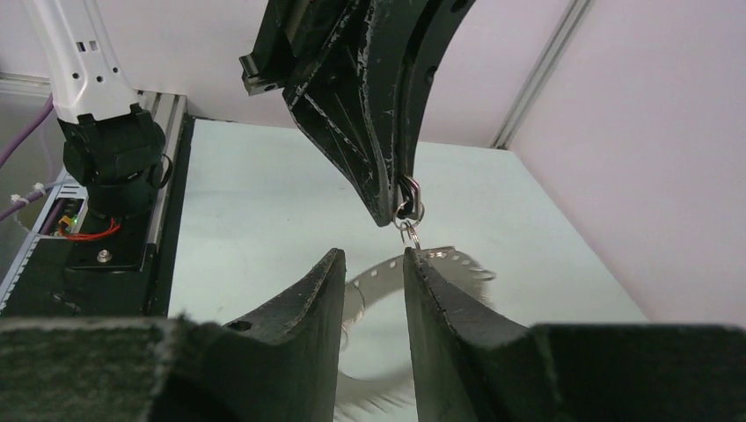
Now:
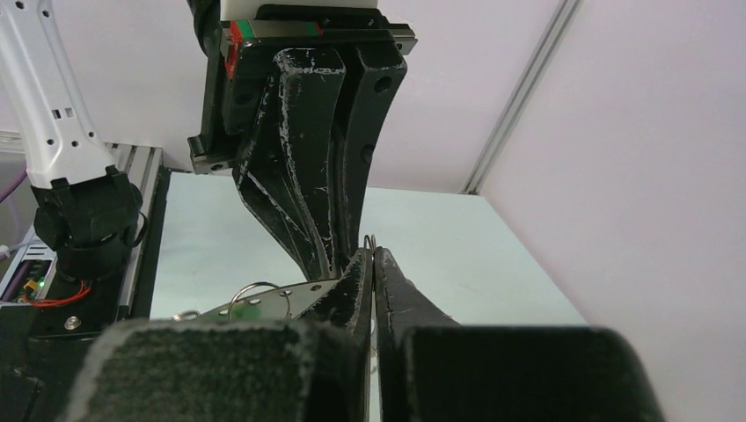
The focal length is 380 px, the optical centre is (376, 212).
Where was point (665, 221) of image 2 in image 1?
[714, 174]
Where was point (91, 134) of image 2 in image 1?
[116, 70]
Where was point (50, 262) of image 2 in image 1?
[82, 200]
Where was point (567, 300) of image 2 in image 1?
[598, 258]
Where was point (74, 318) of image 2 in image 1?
[105, 252]
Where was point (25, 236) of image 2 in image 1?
[58, 176]
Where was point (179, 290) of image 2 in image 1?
[204, 231]
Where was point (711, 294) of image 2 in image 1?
out of view
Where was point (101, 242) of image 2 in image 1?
[127, 180]
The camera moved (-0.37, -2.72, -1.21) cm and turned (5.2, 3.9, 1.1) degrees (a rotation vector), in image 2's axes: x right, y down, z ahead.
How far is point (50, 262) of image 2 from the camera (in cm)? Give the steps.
Match in image 1: (82, 200)
Lens distortion: small
Without the rotation = (82, 200) rotated by (-5.2, -3.9, -1.1) degrees = (38, 241)
Disparity in y = 241 - 262 = -21 px
Pixels from centre = 241 - 212 = 29 px
Depth = (focal length × move down - pixels from centre × move ahead) / disparity = (380 × (-2.72) - 29 × (-1.21)) / (-21) = (-1033.6 - (-35.09)) / (-21) = -998.51 / (-21) = 47.5 cm
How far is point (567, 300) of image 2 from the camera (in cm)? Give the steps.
Match in image 1: (598, 258)
Lens distortion: small
Without the rotation = (598, 258) rotated by (-5.2, -3.9, -1.1) degrees = (569, 287)
Disparity in y = 287 - 300 = -13 px
Pixels from centre = 287 - 212 = 75 px
Depth = (focal length × move down - pixels from centre × move ahead) / disparity = (380 × (-2.72) - 75 × (-1.21)) / (-13) = (-1033.6 - (-90.75)) / (-13) = -942.85 / (-13) = 72.5 cm
